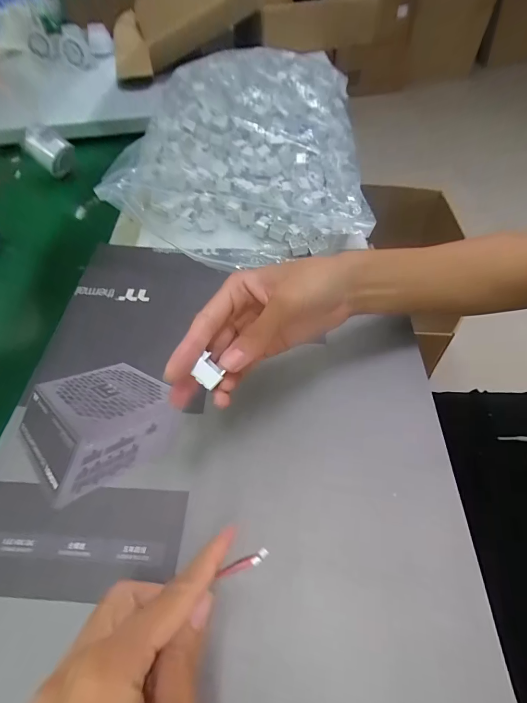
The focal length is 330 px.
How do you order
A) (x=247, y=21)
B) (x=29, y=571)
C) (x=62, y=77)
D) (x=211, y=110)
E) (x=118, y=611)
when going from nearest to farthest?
(x=118, y=611) → (x=29, y=571) → (x=211, y=110) → (x=247, y=21) → (x=62, y=77)

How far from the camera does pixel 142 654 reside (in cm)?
12.7

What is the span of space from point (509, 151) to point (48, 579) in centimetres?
111.9

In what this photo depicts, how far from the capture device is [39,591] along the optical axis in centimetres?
21.7

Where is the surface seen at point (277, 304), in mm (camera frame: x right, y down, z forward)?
(9, -30, 209)

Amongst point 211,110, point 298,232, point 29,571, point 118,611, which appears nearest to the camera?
point 118,611

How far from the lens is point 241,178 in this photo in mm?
425

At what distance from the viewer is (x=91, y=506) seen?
0.246 m

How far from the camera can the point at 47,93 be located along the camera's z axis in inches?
32.45

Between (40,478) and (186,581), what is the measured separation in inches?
6.80

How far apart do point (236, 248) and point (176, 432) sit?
0.777 ft

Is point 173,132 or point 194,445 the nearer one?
point 194,445

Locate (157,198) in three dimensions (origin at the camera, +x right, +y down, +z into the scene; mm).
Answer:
(-139, -201, 432)

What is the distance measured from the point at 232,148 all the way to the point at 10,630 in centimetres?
52.8

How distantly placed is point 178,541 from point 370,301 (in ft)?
0.747

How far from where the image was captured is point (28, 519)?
9.52 inches

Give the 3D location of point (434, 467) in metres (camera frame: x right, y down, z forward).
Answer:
(0.136, 0.092, 0.261)

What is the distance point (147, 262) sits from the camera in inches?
15.23

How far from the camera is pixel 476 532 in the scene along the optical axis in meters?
0.529

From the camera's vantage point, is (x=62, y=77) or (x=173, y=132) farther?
(x=62, y=77)

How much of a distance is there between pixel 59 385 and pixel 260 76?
1.475 feet

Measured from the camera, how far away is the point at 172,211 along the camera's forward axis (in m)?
0.441

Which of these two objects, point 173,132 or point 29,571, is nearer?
point 29,571
